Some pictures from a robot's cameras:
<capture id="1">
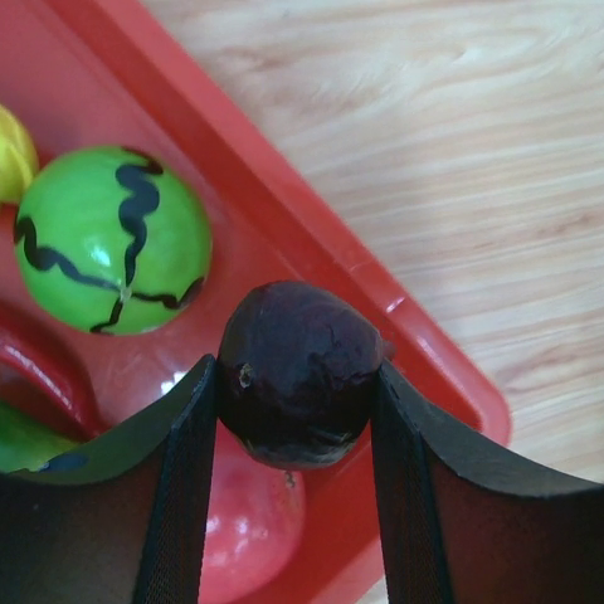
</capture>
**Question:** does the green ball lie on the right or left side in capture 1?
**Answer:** left

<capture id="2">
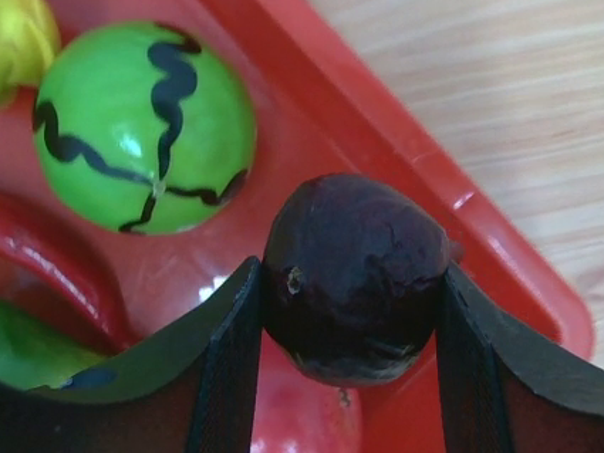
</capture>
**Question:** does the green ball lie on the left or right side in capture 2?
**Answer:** left

